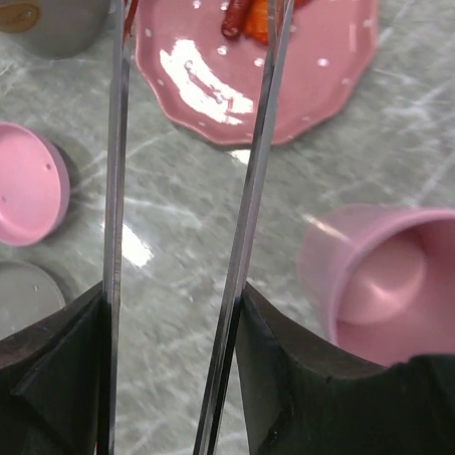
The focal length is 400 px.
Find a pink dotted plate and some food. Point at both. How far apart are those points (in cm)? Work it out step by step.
Pink dotted plate: at (14, 171), depth ≈ 38.1 cm
Food: at (237, 22), depth ≈ 31.9 cm
Difference across the image ≈ 23.6 cm
Depth difference = 38.1 − 31.9 = 6.2 cm
Straight-line distance = √(difference across the image² + depth difference²) = √(23.6² + 6.2²) = 24.4 cm
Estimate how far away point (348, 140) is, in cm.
33.6
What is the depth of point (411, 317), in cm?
32.4
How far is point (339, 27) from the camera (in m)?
0.318
